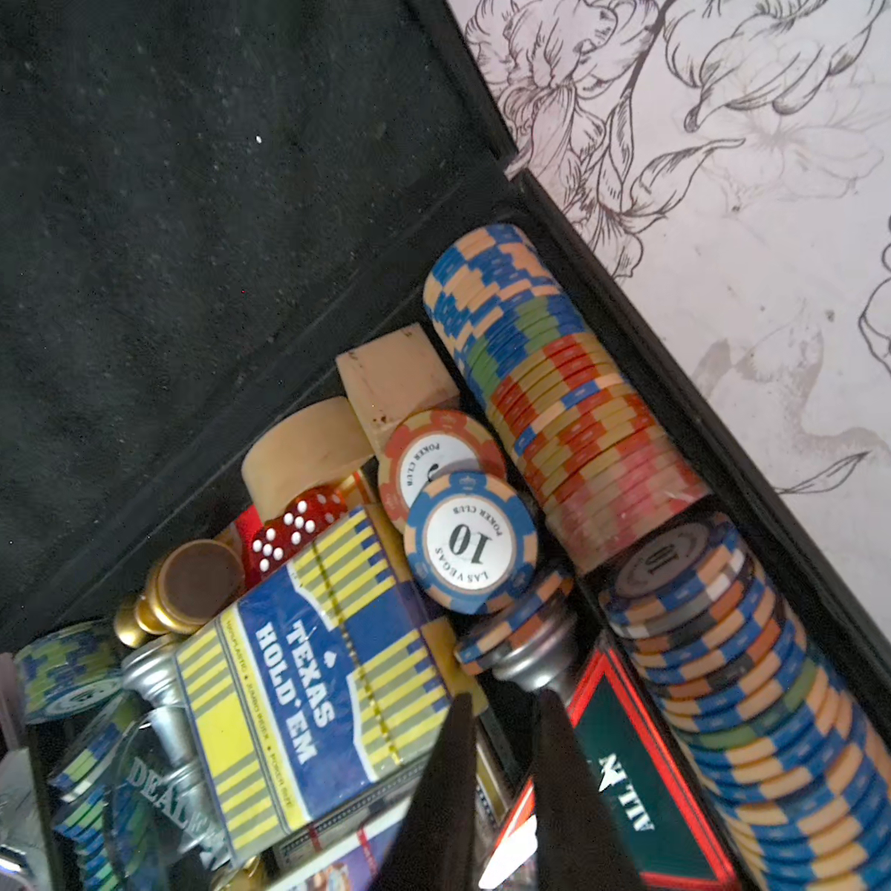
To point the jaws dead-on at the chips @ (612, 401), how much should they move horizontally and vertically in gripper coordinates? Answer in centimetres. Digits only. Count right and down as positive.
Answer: (+2.7, -3.8)
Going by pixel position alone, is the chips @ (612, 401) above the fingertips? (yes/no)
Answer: yes
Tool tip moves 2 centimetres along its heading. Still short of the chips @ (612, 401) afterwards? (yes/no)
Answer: yes
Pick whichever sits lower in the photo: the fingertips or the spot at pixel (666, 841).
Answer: the spot at pixel (666, 841)
